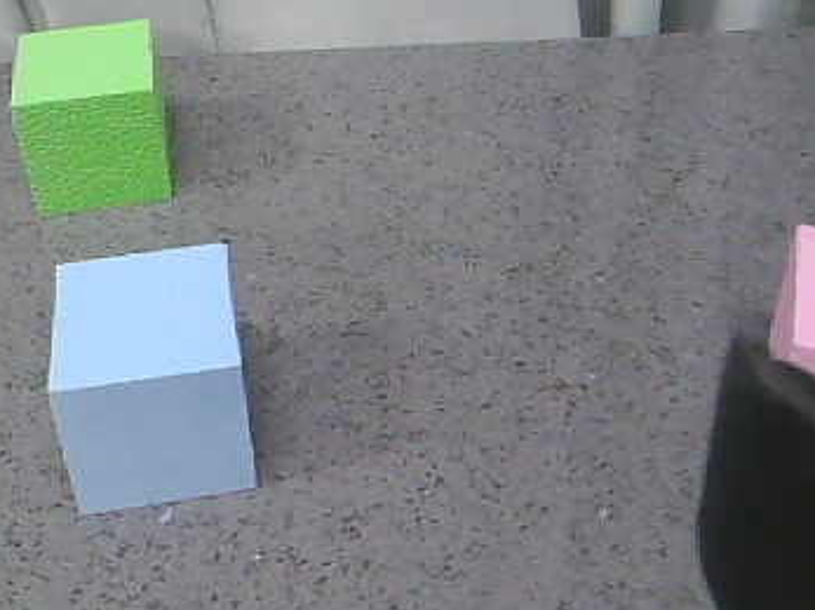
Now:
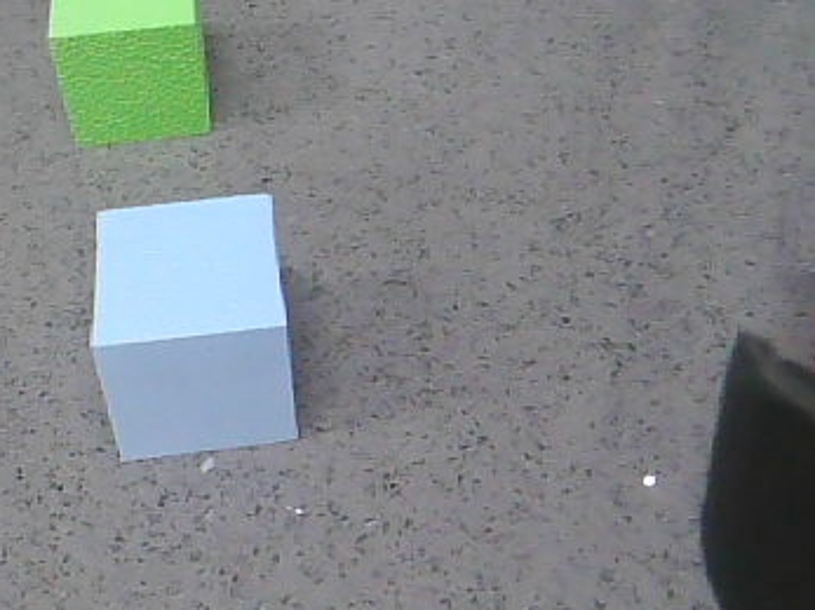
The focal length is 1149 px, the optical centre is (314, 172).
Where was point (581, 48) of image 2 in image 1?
[530, 109]
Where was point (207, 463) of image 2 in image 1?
[166, 514]
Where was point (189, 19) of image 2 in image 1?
[148, 86]
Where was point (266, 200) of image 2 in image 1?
[223, 250]
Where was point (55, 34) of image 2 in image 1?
[16, 103]
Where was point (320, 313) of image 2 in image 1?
[279, 365]
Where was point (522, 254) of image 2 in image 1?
[477, 303]
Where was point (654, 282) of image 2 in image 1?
[604, 326]
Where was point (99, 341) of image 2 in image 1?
[56, 387]
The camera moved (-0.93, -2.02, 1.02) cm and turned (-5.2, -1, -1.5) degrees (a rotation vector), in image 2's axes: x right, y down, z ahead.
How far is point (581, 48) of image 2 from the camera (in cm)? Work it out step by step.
In image 1: (530, 109)
Lens distortion: small
With the camera's turn undone = (530, 109) rotated by (5.2, 1, 1.5) degrees = (556, 9)
Parallax in y = 9 - 48 = -39 px
Pixels from centre = 9 - 172 = -163 px
Depth = (focal length × move down - pixels from centre × move ahead) / parallax = (1149 × (-2.02) - (-163) × 1.02) / (-39) = (-2320.98 - (-166.26)) / (-39) = -2154.72 / (-39) = 55.2 cm
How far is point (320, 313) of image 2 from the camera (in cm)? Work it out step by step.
In image 1: (279, 365)
Lens distortion: small
With the camera's turn undone = (279, 365) rotated by (5.2, 1, 1.5) degrees = (296, 258)
Parallax in y = 258 - 313 = -55 px
Pixels from centre = 258 - 172 = 86 px
Depth = (focal length × move down - pixels from centre × move ahead) / parallax = (1149 × (-2.02) - 86 × 1.02) / (-55) = (-2320.98 - 87.72) / (-55) = -2408.7 / (-55) = 43.8 cm
